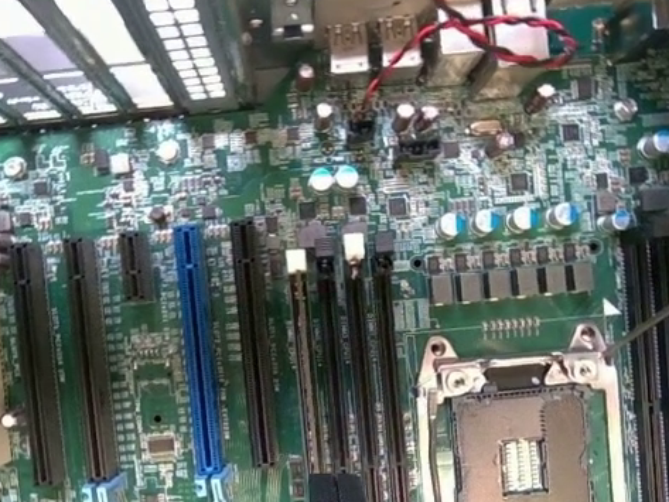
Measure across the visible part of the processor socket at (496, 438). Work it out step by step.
Real size: about 7.8 cm
Opposite edges: (416, 444), (623, 431)
Size in pixels = sqrt((623 - 416)^2 + (444 - 431)^2) = 207 px
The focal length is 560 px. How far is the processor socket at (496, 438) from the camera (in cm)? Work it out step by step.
Depth = focal length * real size / size in pixels = 560 * 7.8 / 207 = 21.1 cm
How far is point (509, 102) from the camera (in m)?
0.20
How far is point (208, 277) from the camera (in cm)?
20.9
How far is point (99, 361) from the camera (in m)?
0.21
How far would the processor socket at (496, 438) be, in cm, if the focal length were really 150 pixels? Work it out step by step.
Depth = focal length * real size / size in pixels = 150 * 7.8 / 207 = 5.7 cm
